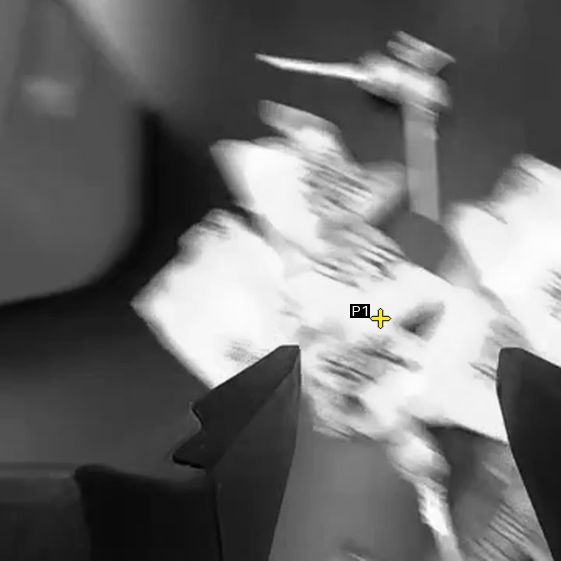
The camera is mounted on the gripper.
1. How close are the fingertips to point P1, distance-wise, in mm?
101
